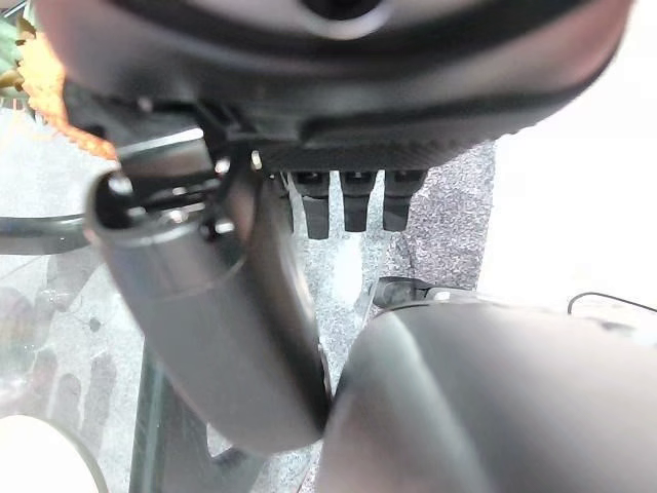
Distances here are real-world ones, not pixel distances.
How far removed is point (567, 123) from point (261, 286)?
69.0cm

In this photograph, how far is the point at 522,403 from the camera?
0.168 ft

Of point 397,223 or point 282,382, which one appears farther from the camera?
point 397,223

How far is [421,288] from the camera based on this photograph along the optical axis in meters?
0.576

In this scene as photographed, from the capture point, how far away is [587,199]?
0.536 meters

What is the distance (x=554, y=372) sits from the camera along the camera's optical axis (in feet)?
0.295

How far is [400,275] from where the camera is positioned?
599 millimetres

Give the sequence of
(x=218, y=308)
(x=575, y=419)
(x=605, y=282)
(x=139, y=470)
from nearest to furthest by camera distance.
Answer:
(x=218, y=308) → (x=575, y=419) → (x=139, y=470) → (x=605, y=282)

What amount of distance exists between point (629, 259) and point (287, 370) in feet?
2.252

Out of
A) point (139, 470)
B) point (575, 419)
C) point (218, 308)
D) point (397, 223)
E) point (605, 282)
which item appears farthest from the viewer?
point (605, 282)

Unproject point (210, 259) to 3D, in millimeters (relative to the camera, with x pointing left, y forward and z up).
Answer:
(17, 45, 0)

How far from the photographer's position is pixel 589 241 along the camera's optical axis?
0.530 m

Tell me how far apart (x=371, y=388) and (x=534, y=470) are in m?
0.039

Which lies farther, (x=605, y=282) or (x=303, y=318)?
(x=605, y=282)

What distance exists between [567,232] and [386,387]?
634mm

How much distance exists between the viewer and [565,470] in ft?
0.167

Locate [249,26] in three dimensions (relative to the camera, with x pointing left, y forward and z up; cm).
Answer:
(0.9, 3.7, 2.8)

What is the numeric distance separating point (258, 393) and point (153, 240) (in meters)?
0.036

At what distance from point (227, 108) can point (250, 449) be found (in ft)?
0.235

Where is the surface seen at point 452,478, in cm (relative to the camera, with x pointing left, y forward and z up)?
(-2.1, 5.0, -3.6)

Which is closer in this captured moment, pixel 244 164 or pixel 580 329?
pixel 244 164

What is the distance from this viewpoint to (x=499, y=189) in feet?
1.835

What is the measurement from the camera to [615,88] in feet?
1.697
